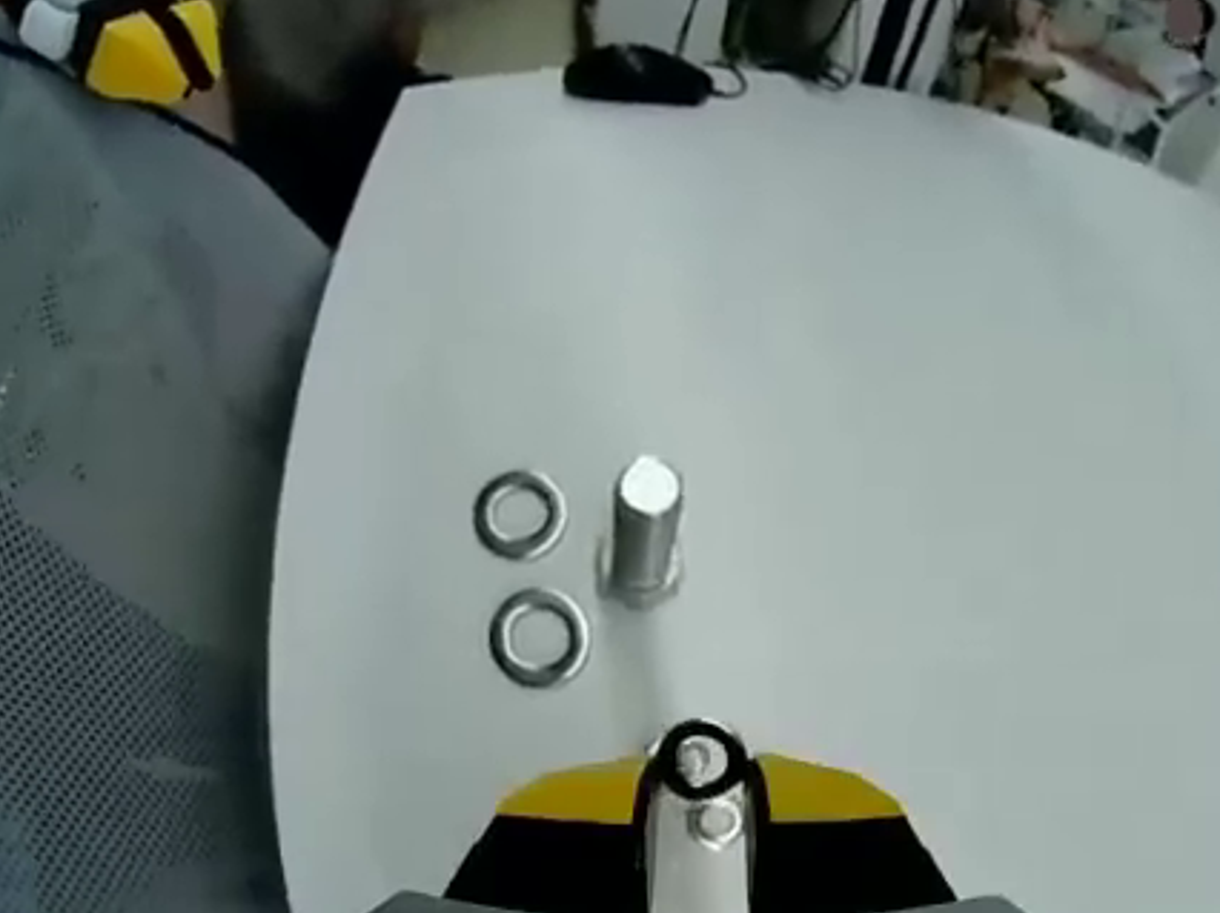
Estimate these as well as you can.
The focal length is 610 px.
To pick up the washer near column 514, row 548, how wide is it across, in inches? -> 1.4 inches
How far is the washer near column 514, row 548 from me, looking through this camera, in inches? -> 8.8 inches
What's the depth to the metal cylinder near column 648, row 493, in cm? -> 16.3 centimetres
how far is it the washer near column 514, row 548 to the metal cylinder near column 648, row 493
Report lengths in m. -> 0.082 metres
